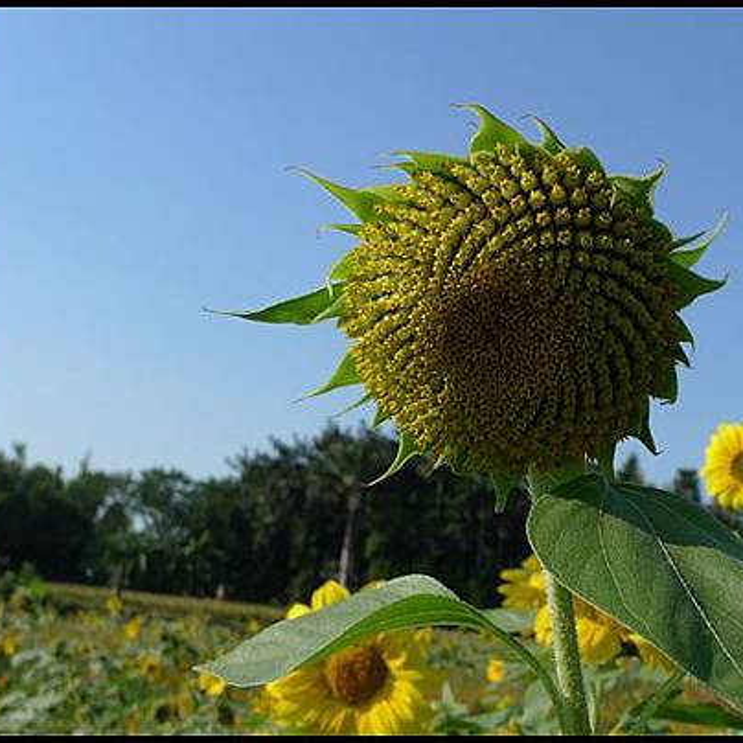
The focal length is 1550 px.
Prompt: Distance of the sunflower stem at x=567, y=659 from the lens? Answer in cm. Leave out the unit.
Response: 65.3

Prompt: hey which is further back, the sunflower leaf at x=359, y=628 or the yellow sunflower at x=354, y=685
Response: yellow sunflower

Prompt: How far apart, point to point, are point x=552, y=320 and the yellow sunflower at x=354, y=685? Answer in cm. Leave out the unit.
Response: 58.1

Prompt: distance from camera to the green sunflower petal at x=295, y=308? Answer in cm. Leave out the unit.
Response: 68.7

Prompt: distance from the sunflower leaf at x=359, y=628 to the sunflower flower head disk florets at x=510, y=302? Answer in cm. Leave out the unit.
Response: 14.8

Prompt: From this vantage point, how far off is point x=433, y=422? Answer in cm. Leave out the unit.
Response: 66.0

